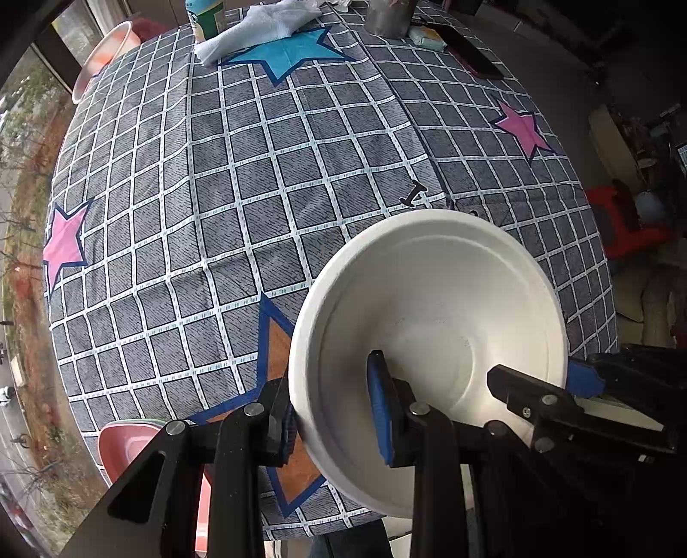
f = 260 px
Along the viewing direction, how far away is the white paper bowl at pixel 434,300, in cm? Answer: 13.9 cm.
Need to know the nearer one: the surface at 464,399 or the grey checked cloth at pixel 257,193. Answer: The surface at 464,399.
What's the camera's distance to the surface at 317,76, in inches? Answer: 10.4 in.
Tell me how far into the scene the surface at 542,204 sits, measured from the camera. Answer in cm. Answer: 28.4 cm.
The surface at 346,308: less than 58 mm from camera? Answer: No.
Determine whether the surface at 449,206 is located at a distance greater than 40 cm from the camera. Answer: No.
